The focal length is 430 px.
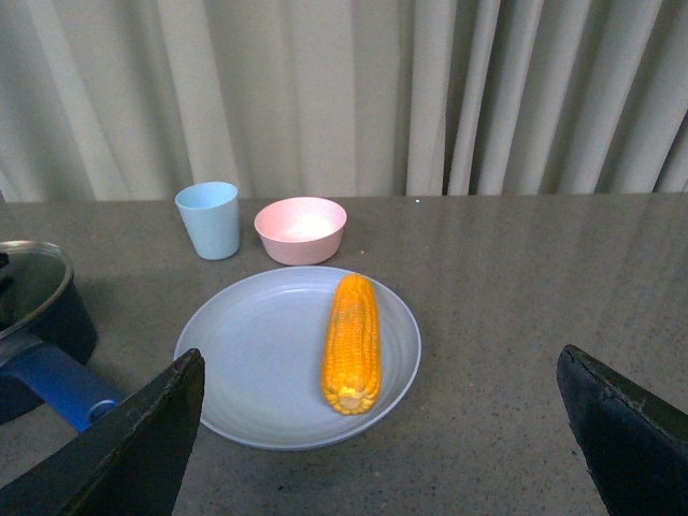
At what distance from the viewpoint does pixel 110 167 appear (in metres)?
0.685

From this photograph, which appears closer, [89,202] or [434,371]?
[434,371]

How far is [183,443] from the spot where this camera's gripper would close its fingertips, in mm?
45

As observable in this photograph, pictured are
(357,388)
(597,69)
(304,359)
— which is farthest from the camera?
(597,69)

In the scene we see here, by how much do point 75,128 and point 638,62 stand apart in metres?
0.813

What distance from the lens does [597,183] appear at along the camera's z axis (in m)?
0.723

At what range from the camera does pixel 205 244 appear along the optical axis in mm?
544

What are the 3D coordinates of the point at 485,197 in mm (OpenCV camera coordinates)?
(236, -110, 713)

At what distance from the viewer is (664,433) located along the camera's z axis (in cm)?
7.0

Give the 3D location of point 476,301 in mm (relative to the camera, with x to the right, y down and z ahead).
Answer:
(149, 43, 481)

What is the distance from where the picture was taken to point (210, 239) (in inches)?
21.15

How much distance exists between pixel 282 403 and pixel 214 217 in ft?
0.842

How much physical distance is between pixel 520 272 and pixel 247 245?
35.9cm

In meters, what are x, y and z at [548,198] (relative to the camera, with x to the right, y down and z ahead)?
(0.340, -0.108, 0.707)

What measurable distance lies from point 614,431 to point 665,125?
2.411 ft

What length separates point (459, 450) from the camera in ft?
1.080

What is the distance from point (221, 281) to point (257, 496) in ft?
0.912

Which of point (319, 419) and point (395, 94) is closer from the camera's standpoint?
point (319, 419)

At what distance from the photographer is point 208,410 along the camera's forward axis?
0.345 metres

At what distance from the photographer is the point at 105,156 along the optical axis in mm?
673

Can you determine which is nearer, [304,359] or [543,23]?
[304,359]

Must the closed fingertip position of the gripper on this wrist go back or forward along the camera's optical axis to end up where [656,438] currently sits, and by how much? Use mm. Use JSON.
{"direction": "back", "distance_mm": 29}

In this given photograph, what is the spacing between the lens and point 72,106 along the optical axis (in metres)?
0.621

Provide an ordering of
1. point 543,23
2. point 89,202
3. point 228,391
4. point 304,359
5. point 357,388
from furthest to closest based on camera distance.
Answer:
1. point 89,202
2. point 543,23
3. point 304,359
4. point 228,391
5. point 357,388

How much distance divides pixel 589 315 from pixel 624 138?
380 millimetres

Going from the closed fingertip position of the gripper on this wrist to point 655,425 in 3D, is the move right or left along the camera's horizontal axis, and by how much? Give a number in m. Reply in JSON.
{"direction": "right", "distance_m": 0.045}

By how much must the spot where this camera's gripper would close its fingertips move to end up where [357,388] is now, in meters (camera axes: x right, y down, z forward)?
(0.002, 0.075, 0.233)
